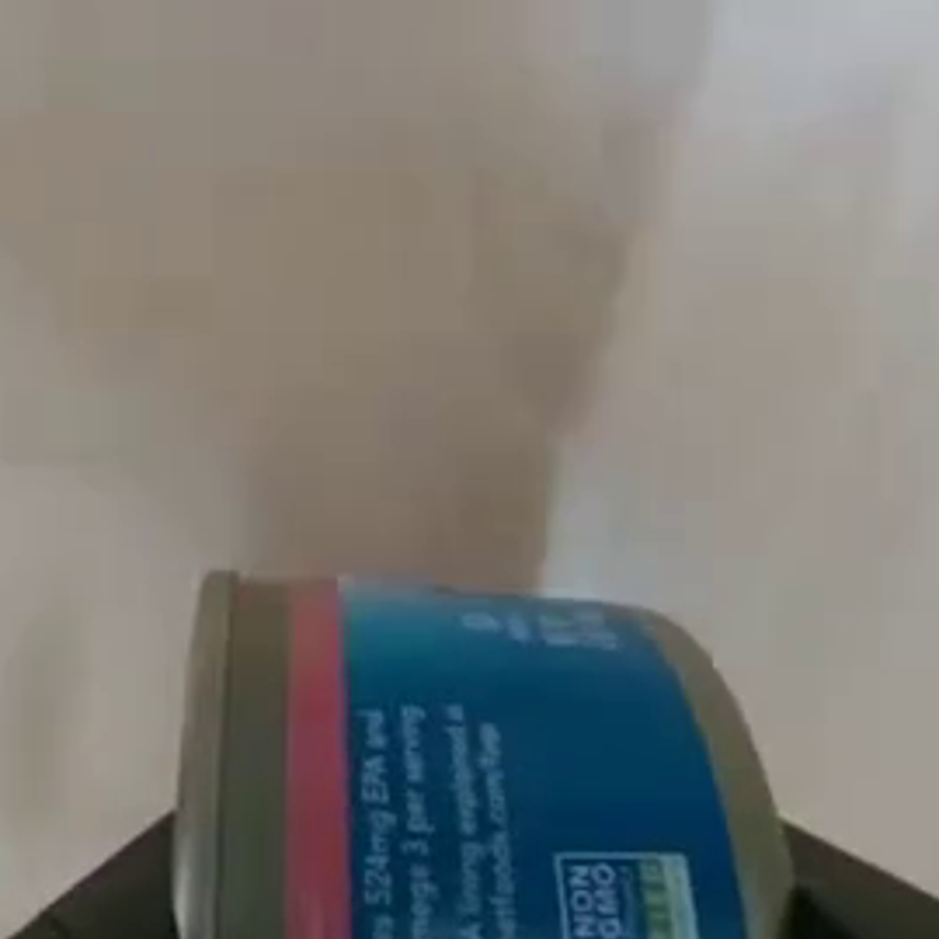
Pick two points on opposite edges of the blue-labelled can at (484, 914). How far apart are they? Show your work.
Actual size ≈ 4.0 cm
Edges: (179, 914), (784, 914)
Size in pixels = 784 - 179 = 605 px
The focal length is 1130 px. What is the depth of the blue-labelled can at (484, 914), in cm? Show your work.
Depth = focal length * actual size / size in pixels = 1130 * 4.0 / 605 = 7.5 cm
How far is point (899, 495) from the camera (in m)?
0.150
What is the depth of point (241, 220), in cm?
13.0
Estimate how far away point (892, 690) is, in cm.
16.6
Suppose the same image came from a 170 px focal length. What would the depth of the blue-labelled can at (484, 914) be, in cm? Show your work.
Depth = focal length * actual size / size in pixels = 170 * 4.0 / 605 = 1.1 cm
